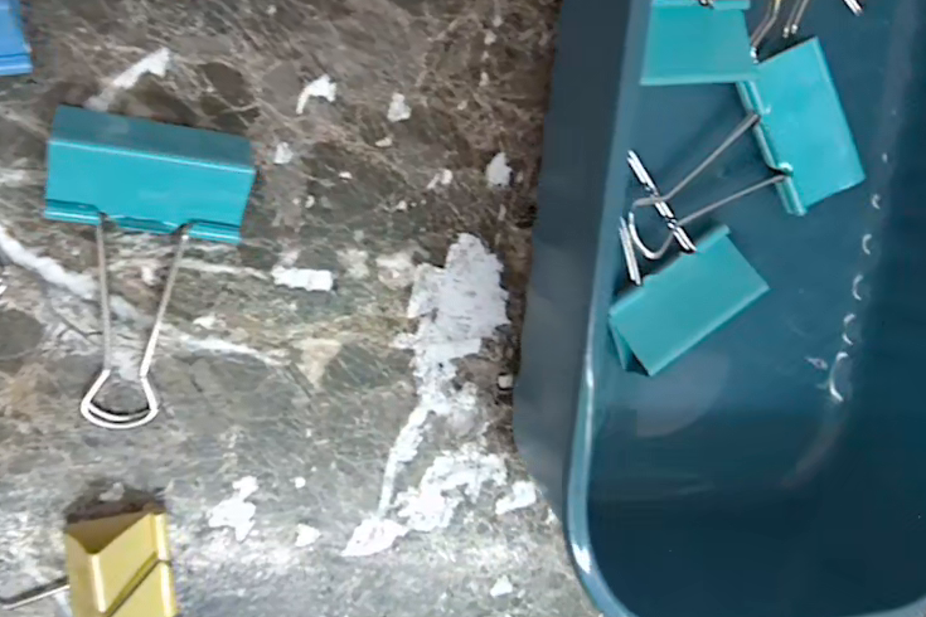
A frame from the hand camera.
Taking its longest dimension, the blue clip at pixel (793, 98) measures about 1.9 in.
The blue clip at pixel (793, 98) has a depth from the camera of 10.9 in.
